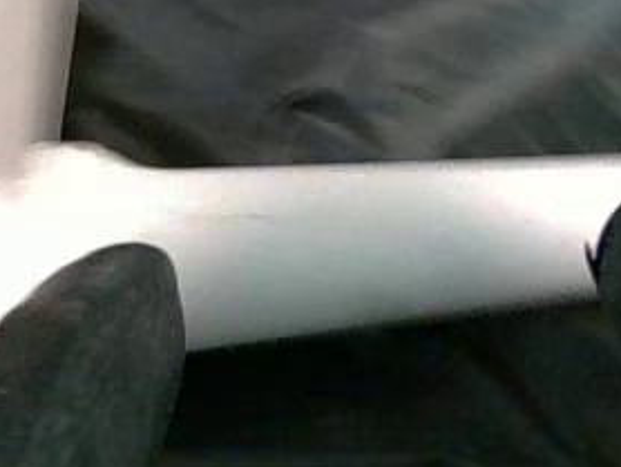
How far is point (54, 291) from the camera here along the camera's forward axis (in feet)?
0.278

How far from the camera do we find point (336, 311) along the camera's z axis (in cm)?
19.9

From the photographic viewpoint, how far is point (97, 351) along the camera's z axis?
76 millimetres

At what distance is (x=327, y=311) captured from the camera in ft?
0.650

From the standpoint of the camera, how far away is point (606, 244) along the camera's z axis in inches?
4.02

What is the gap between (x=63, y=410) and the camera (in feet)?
0.224

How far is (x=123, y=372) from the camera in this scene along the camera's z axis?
0.081m

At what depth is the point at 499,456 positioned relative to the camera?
0.199 meters

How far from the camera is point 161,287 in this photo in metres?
0.096
